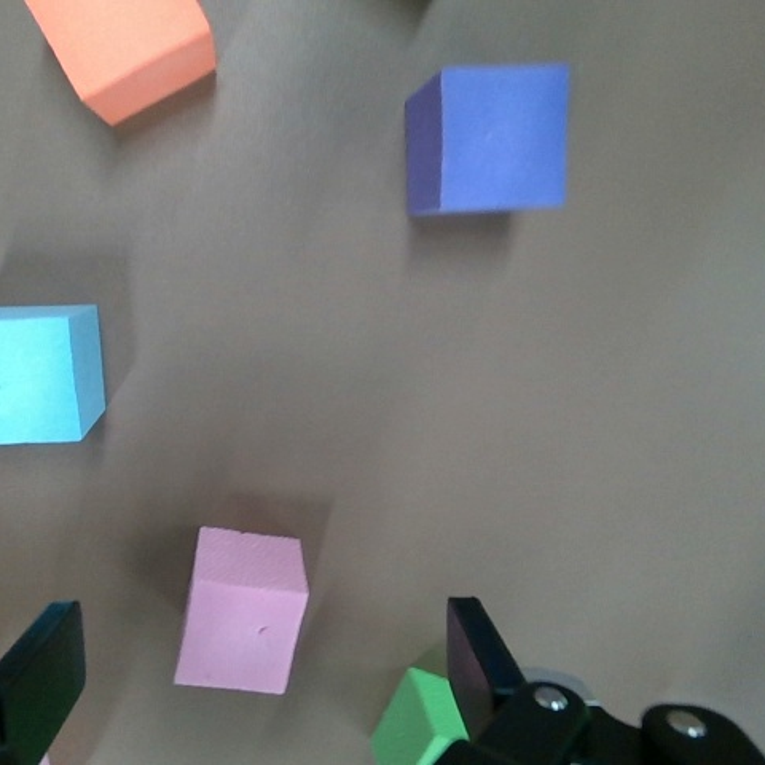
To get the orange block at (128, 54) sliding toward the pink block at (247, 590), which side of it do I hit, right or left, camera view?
left
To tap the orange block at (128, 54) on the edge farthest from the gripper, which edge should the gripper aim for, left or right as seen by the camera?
left
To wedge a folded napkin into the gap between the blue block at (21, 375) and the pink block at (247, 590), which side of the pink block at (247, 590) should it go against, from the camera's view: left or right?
left
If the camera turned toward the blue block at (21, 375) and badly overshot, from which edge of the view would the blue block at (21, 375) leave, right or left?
right
